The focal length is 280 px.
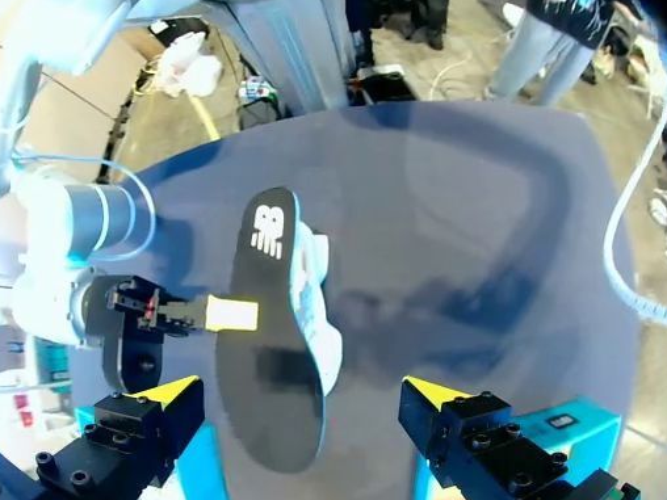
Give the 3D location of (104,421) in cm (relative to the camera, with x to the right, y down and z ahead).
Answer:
(-6.8, 5.0, 4.9)

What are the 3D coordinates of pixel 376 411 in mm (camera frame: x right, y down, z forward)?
(79, 269, 409)

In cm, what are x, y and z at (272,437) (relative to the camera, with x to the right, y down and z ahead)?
(-4.5, 14.8, 17.9)

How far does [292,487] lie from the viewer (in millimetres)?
393

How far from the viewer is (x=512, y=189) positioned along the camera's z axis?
1.475 feet

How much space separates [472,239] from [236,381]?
42.5cm

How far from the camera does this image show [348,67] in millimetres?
824

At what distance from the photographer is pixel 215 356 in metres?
0.203

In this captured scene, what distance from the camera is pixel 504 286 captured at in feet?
1.370

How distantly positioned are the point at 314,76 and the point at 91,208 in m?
0.735

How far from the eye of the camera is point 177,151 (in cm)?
159.3

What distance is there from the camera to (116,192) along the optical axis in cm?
31.3

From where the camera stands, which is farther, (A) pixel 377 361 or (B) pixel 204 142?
(B) pixel 204 142

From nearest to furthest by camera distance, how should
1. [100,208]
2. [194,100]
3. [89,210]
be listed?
[89,210] < [100,208] < [194,100]

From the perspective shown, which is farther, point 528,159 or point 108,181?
point 108,181

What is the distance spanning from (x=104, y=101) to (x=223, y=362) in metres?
2.781

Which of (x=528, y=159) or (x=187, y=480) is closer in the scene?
(x=187, y=480)

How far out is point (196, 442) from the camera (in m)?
0.381

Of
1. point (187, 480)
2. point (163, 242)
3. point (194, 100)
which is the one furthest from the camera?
point (194, 100)

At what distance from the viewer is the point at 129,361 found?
0.179 m

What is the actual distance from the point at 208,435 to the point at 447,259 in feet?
1.852

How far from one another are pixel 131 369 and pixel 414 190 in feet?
1.604

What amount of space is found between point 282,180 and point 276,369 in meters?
0.409
